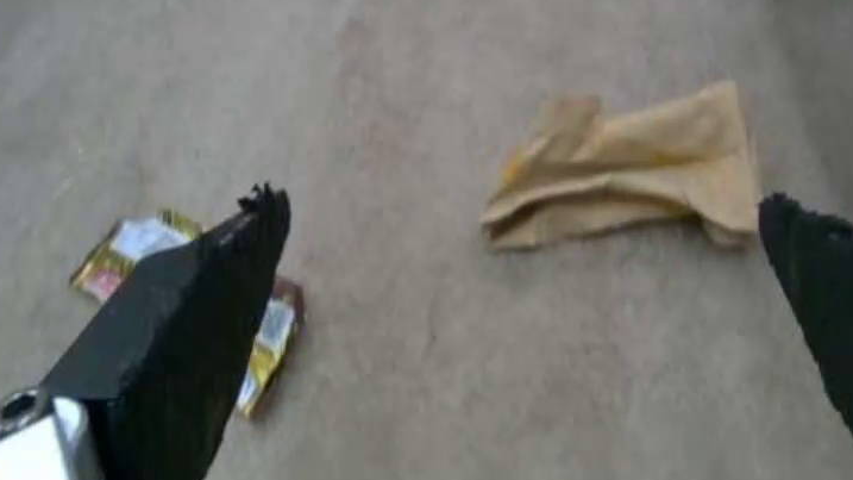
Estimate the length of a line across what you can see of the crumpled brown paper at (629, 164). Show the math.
Actual size ≈ 15.7 cm
Endpoints: (509, 166), (756, 163)
Size in the image = √((756 - 509)² + (166 - 163)²) = 247 px
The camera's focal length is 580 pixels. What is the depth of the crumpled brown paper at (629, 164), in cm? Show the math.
Depth = focal length · actual size / size in the image = 580 · 15.7 / 247 = 36.9 cm
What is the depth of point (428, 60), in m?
0.530
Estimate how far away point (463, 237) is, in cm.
41.8
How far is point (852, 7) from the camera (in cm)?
49.9
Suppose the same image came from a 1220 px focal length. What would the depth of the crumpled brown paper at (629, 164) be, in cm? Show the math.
Depth = focal length · actual size / size in the image = 1220 · 15.7 / 247 = 77.5 cm
